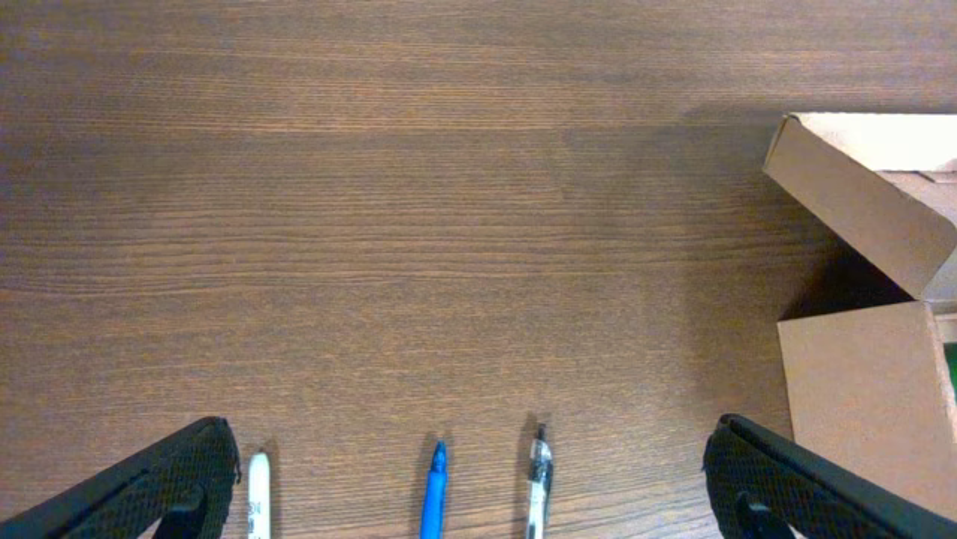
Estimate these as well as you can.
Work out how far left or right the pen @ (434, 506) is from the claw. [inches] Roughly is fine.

1 inch left

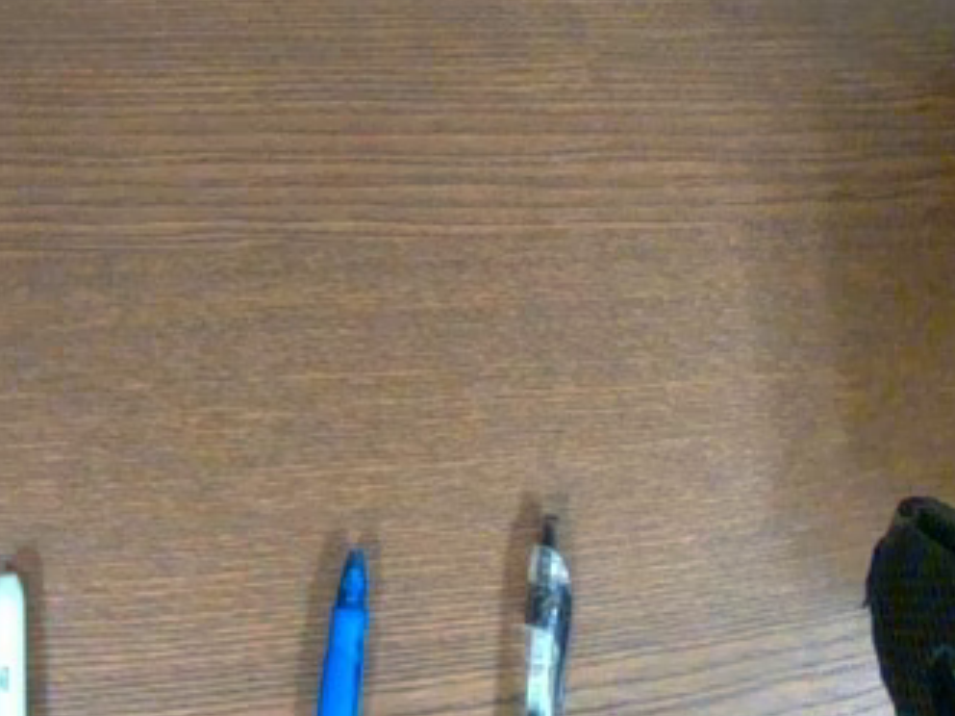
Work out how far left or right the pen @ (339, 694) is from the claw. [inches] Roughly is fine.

1 inch left

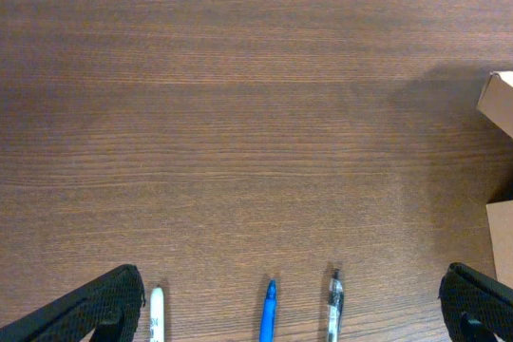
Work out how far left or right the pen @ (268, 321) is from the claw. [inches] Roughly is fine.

1 inch left

